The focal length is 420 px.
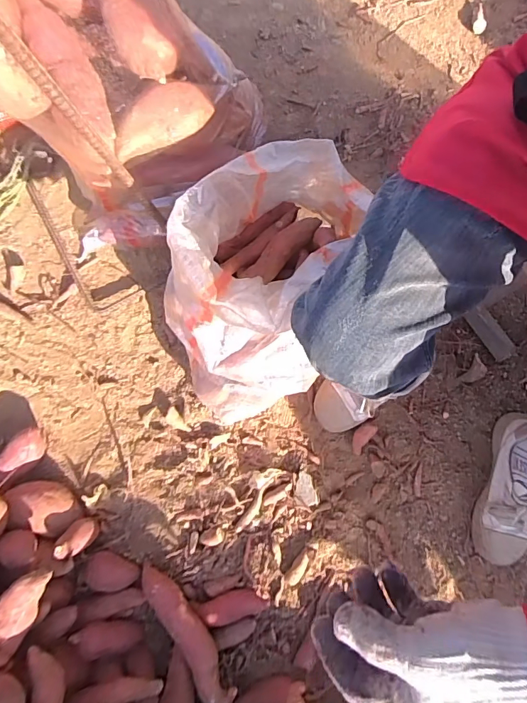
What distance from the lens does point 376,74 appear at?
789 millimetres

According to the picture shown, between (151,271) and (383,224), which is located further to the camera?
(151,271)

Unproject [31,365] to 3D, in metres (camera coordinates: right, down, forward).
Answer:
(-0.398, 0.007, 0.851)

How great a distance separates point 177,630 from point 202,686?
0.078 metres

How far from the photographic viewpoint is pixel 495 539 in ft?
2.293

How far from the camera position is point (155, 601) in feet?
2.518

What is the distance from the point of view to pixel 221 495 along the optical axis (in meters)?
0.781

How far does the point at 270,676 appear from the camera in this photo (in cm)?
74.1

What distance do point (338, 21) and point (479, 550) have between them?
1.069m

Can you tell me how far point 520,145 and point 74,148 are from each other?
19.61 inches

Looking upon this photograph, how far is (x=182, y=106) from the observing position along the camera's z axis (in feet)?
1.603

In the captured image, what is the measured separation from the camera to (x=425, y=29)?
777mm

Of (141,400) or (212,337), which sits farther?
(141,400)

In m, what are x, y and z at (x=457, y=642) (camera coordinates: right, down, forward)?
(0.124, 0.176, 0.281)

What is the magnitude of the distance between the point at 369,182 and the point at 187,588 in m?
0.771

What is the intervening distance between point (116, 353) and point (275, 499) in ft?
1.248

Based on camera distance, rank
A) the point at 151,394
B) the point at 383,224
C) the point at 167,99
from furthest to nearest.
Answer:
the point at 151,394, the point at 167,99, the point at 383,224

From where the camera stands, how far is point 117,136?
0.501 m

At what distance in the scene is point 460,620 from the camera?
295 millimetres

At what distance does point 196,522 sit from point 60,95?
64.7 cm

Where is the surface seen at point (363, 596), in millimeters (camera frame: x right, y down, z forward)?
(84, 184, 359)

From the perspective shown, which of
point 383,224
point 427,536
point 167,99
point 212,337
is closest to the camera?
point 383,224

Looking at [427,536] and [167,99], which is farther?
[427,536]
